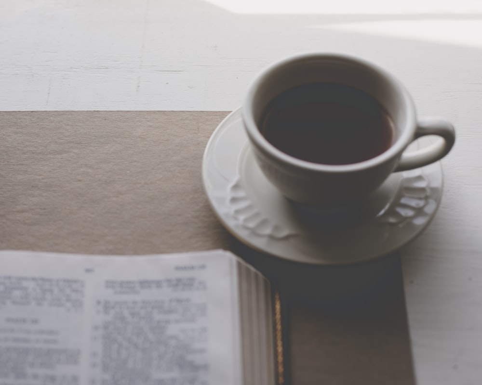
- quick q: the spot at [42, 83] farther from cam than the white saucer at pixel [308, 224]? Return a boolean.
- True
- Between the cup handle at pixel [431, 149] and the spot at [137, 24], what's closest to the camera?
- The cup handle at pixel [431, 149]
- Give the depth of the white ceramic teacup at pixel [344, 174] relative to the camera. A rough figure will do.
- 41 centimetres
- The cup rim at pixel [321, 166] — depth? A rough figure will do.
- 41 centimetres
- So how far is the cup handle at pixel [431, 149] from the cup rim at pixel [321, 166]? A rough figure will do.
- 8 centimetres
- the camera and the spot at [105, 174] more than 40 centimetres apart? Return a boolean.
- True
